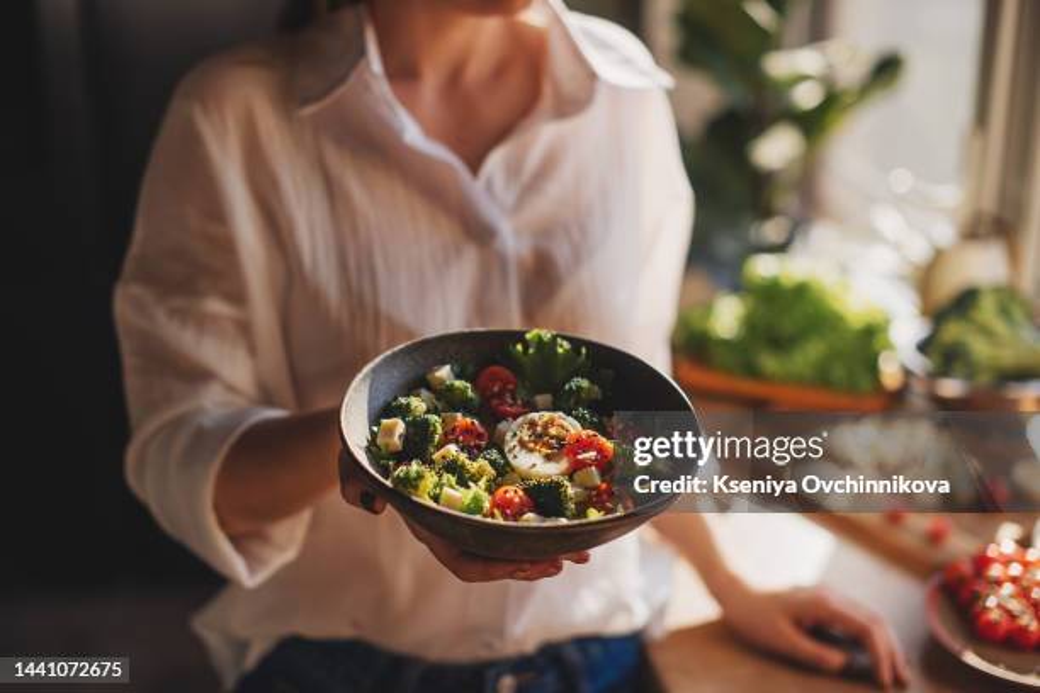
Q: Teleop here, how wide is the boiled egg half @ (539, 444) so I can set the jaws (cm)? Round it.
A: approximately 4 cm
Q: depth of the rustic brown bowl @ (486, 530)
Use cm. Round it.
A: approximately 102 cm
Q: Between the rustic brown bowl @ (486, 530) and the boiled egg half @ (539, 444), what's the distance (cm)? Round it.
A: approximately 8 cm
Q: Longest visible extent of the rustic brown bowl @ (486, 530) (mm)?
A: approximately 215 mm
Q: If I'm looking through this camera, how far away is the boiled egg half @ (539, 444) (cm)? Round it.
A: approximately 107 cm
